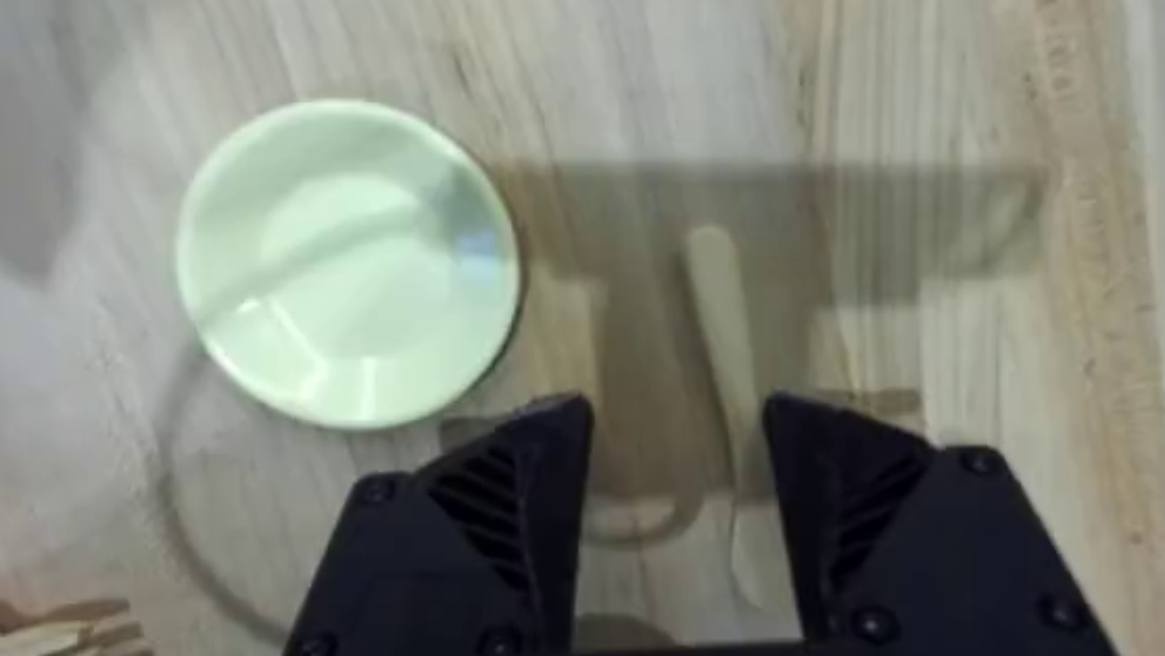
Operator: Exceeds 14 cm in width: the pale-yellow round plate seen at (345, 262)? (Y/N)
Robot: N
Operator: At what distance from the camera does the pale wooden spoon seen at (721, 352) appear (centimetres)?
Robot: 21 cm
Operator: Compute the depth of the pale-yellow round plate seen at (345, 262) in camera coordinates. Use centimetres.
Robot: 19 cm
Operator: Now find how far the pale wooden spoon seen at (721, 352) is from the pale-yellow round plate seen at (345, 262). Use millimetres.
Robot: 99 mm
